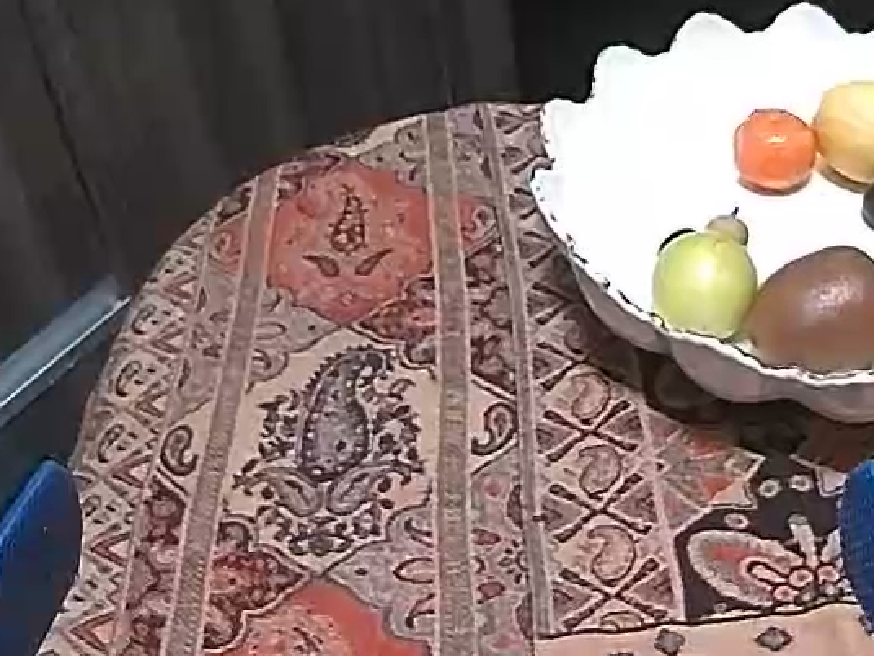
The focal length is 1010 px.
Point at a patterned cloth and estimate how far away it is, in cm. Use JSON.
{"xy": [392, 638], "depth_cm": 34.5}
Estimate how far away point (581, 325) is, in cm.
47.7
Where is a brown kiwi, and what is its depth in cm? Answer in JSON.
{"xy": [819, 305], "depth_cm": 39.6}
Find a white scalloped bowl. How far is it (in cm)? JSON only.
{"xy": [847, 59], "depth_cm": 55.1}
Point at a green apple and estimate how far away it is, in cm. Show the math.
Location: (700, 279)
Edge pixels: (655, 272), (755, 294)
Size in pixels = √((755 − 655)² + (294 − 272)²) = 102 px
True size ≈ 4.6 cm
Distance from the camera = focal length × true size / size in pixels = 1010 × 4.6 / 102 = 45.5 cm
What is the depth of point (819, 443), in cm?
40.0
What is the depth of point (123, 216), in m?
0.620
